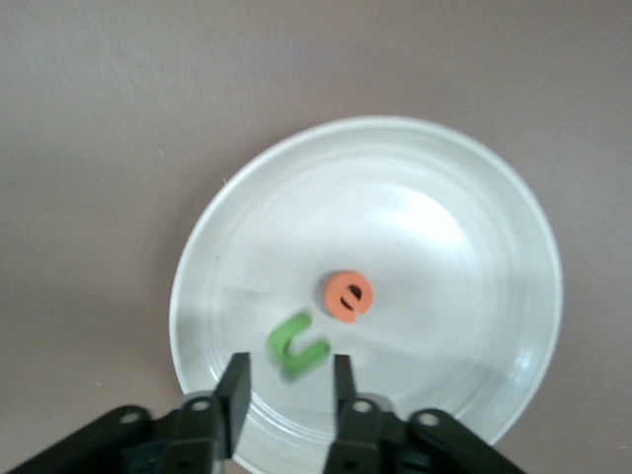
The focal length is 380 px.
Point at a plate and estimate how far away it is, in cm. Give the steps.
Pixel: (444, 197)
Endpoints: (169, 324), (558, 258)
Size in pixels = √((558 - 169)² + (324 - 258)²) = 395 px
True size ≈ 19.4 cm
Depth = focal length × true size / size in pixels = 380 × 19.4 / 395 = 18.7 cm
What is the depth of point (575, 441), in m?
0.244
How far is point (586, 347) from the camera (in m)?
0.235
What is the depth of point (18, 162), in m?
0.183
